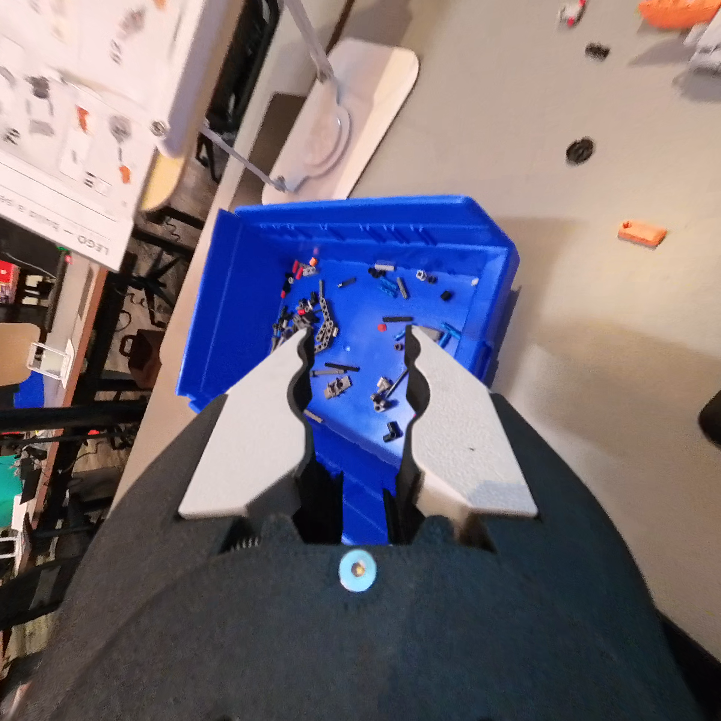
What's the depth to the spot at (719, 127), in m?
0.178 m.
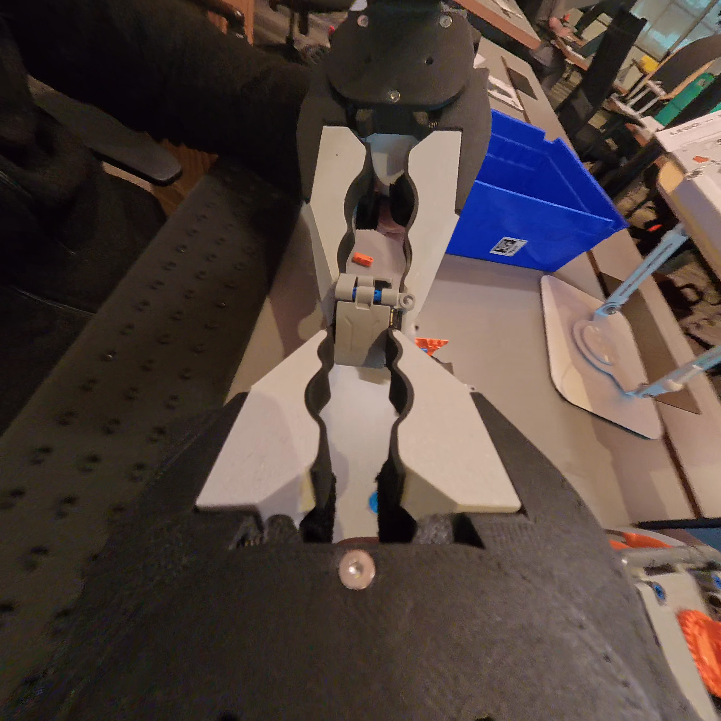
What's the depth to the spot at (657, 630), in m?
0.127 m.
